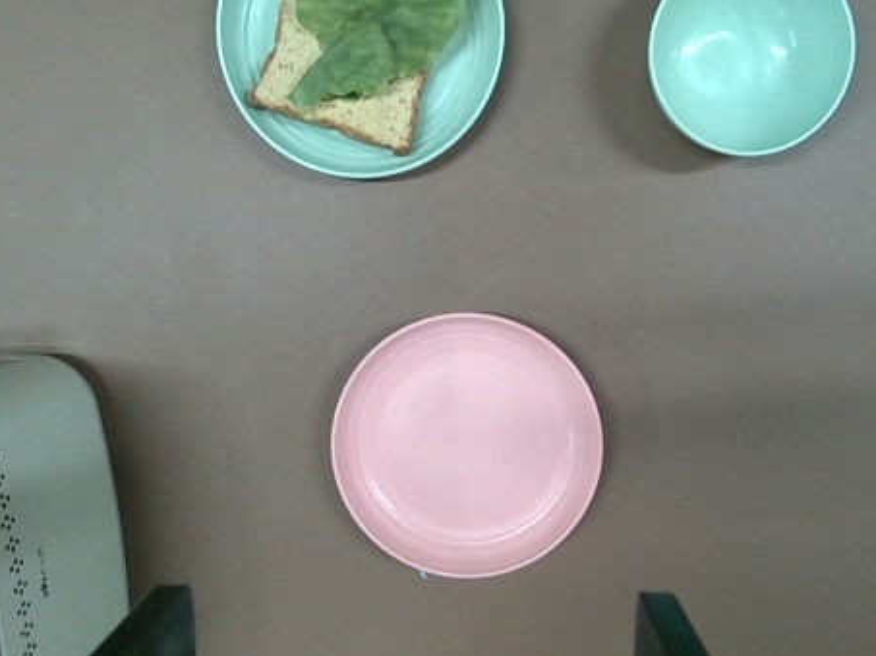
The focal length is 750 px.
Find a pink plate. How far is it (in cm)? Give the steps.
Position in the image: (468, 446)
Edges: (331, 445), (602, 445)
Size in the image = 602 − 331 = 271 px
True size ≈ 20.0 cm
Distance from the camera = focal length × true size ÷ size in the image = 750 × 20.0 ÷ 271 = 55.4 cm
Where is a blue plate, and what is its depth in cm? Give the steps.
Position in the image: (465, 70)
Edges: (217, 28), (503, 28)
Size in the image = 503 − 217 = 286 px
True size ≈ 19.9 cm
Distance from the camera = focal length × true size ÷ size in the image = 750 × 19.9 ÷ 286 = 52.2 cm
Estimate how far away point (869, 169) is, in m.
0.542
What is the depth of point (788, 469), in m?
0.569
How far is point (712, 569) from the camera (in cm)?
57.9
